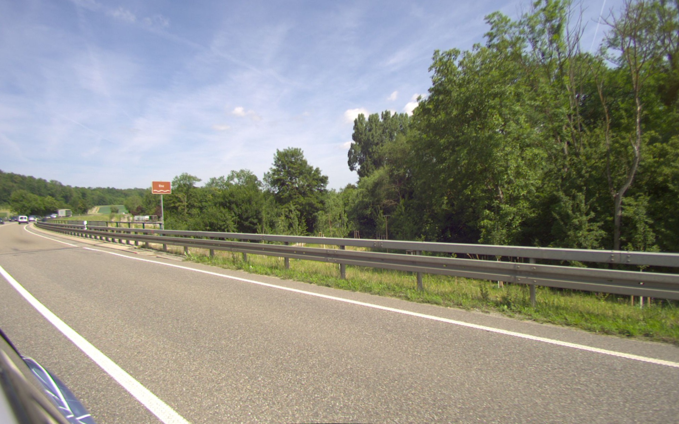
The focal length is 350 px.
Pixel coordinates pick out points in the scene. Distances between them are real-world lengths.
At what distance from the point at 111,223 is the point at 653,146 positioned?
32.7 m

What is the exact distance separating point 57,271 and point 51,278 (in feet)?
4.41

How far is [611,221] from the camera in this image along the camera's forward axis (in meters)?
19.9

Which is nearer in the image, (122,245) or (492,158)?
(122,245)

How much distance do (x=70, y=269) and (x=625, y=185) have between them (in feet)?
83.6

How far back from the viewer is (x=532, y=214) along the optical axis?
29.3 meters

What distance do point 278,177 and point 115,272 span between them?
55.3 meters

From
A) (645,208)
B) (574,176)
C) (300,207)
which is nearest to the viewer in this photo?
(645,208)

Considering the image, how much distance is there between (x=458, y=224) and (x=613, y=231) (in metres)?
21.8

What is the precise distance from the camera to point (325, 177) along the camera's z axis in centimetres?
6531

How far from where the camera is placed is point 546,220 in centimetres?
2584

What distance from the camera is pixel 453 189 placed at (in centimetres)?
3371

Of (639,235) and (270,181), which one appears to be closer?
(639,235)

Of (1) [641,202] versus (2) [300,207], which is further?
(2) [300,207]

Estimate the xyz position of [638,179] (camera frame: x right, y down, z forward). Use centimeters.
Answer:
(1694, -169, 1967)

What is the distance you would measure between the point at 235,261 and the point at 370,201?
48.2 meters

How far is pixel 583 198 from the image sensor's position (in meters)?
19.3

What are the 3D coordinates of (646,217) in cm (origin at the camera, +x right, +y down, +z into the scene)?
(1496, 29, 1692)

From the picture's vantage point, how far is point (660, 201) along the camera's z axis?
1988cm

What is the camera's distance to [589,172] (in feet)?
71.3

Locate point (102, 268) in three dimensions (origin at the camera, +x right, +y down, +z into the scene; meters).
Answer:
(-6.91, 1.67, 10.53)

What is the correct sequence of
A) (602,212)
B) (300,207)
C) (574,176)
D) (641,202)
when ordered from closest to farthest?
1. (641,202)
2. (602,212)
3. (574,176)
4. (300,207)

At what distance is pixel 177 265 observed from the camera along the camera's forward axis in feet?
35.7
